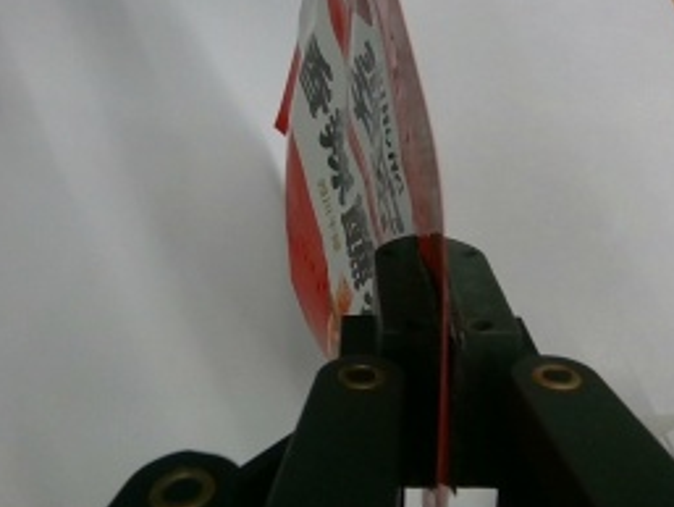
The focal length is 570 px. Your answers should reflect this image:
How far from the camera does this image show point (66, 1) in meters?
0.32

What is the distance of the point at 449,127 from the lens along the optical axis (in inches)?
13.33

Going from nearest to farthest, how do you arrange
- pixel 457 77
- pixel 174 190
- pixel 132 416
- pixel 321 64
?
pixel 321 64 → pixel 132 416 → pixel 174 190 → pixel 457 77

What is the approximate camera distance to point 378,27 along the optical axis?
4.11 inches

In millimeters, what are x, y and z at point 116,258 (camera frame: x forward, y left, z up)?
(296, 111, -3)

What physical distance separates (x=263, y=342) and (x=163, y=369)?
5.0 cm

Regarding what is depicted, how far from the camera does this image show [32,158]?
30.1 cm

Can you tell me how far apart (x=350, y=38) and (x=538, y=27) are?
28.9 centimetres

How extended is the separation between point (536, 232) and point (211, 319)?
192mm

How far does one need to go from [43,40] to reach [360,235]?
0.25m

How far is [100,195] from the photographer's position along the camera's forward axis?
30.2cm

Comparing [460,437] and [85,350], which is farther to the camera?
[85,350]

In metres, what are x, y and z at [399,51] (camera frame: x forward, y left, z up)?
(0.095, -0.011, 0.034)

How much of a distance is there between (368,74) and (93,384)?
0.750 feet

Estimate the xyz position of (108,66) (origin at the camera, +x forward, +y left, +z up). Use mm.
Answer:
(316, 123, 102)

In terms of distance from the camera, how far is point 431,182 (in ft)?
0.31

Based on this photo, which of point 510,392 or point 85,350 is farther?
point 85,350

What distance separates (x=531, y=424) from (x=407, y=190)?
0.06 meters

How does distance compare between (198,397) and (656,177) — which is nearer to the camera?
(198,397)

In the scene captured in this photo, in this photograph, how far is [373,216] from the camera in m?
0.14

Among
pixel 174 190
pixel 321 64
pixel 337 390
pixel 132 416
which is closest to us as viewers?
pixel 337 390

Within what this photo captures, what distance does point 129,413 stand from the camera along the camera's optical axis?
28.1cm

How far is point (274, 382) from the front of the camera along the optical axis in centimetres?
29.4
